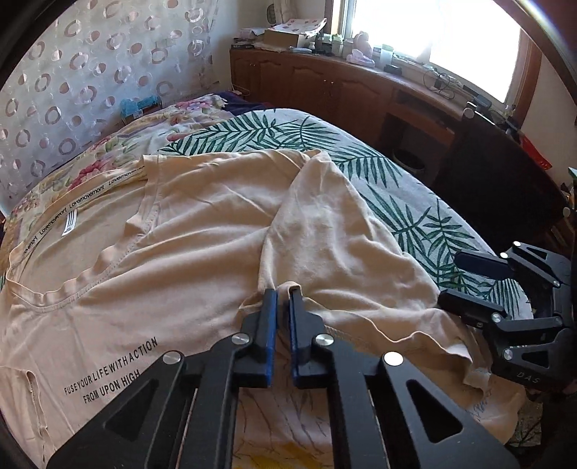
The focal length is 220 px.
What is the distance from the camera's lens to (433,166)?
3.306ft

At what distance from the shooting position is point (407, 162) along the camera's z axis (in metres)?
1.15

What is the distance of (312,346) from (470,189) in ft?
2.55

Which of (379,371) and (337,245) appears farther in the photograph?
(337,245)

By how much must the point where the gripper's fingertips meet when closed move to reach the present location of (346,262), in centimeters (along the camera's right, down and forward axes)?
(4.2, -2.2, 1.1)

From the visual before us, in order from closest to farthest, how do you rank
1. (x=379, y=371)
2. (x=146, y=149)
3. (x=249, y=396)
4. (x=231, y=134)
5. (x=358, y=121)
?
1. (x=379, y=371)
2. (x=249, y=396)
3. (x=231, y=134)
4. (x=146, y=149)
5. (x=358, y=121)

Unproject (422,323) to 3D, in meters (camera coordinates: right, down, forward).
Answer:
(0.084, 0.049, 0.109)

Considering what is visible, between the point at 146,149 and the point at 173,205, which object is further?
the point at 146,149

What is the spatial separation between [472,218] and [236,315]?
0.79m

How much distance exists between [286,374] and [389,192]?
0.18m

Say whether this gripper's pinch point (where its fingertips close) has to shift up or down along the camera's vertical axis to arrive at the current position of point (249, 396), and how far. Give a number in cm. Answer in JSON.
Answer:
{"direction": "down", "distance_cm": 4.8}

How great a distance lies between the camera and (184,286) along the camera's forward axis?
13.6 centimetres

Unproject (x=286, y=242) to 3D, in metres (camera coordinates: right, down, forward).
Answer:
(0.003, -0.001, 0.148)

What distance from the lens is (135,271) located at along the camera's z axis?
5.44 inches

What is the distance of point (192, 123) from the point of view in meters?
0.82

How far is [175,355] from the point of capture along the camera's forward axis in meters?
0.07

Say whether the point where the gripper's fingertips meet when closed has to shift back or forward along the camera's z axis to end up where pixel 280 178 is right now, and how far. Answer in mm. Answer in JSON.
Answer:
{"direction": "forward", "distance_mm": 59}

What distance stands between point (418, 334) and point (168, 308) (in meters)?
0.15

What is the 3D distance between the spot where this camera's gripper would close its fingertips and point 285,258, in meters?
0.03

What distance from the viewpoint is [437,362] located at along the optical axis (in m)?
0.10

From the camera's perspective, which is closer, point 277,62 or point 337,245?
point 337,245

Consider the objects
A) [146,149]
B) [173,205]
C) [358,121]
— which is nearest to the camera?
[173,205]

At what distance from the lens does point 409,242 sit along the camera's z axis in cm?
16.0

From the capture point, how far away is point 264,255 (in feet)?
0.46

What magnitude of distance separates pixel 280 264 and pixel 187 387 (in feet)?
0.30

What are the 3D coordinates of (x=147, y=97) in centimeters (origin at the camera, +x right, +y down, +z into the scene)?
(-105.2, -113.2, 122.6)

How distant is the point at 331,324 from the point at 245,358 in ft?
0.19
